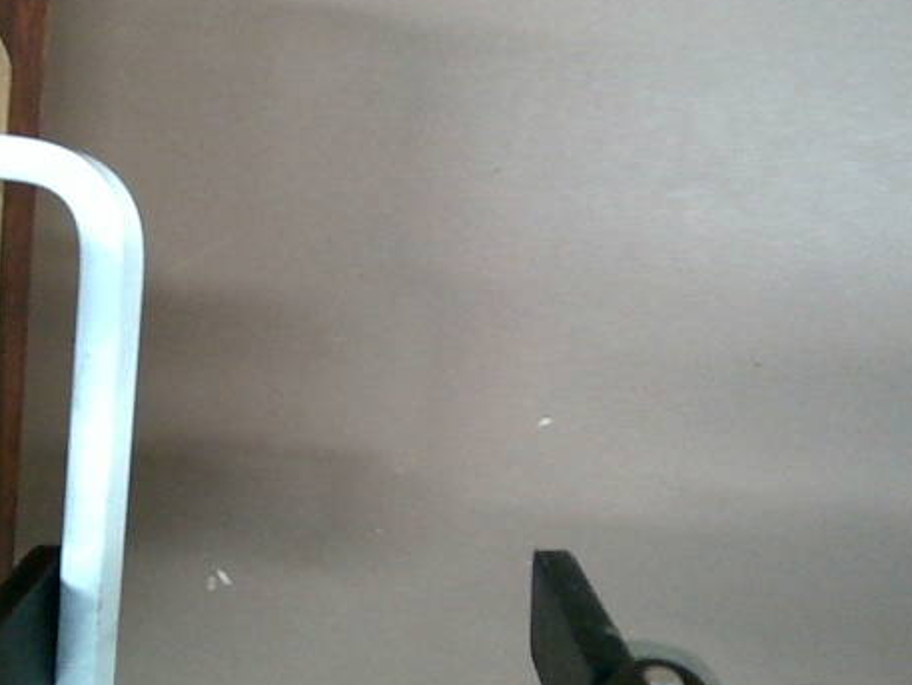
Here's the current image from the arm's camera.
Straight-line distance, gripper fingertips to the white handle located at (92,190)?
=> 9.4cm
